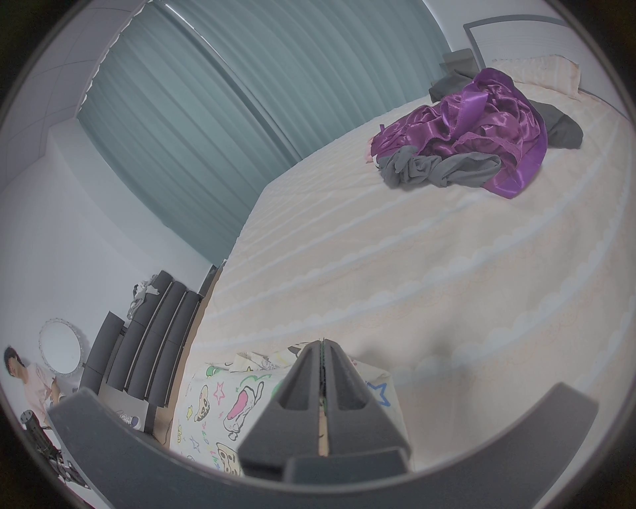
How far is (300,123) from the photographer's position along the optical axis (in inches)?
43.68

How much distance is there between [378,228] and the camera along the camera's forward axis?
0.783ft

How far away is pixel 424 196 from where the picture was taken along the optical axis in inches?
8.83

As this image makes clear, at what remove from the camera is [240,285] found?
373mm

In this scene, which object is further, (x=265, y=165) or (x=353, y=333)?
(x=265, y=165)

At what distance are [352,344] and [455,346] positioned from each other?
0.092 meters

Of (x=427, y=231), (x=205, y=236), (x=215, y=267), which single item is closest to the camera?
(x=427, y=231)

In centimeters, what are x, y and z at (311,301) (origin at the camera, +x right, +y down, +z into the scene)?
(-0.7, 6.0, 22.2)

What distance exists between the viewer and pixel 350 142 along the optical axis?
2.261ft

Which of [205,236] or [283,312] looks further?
[205,236]

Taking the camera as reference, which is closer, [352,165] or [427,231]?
[427,231]

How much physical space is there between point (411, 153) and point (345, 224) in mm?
152

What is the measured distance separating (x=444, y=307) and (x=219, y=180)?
177.3 cm

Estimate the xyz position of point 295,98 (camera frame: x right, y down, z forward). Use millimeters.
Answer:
(-163, -1145, 984)

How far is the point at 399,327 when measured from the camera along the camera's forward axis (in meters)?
0.139

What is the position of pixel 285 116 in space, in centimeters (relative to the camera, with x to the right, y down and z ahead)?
(-24.2, -103.9, 106.1)

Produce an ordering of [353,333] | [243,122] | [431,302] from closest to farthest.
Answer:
[431,302]
[353,333]
[243,122]

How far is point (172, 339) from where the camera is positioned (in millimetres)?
1162

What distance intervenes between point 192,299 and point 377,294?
2.020 metres

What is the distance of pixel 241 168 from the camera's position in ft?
4.381

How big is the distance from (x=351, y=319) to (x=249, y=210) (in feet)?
5.588

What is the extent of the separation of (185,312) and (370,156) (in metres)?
1.964

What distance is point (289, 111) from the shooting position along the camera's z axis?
3.416 ft
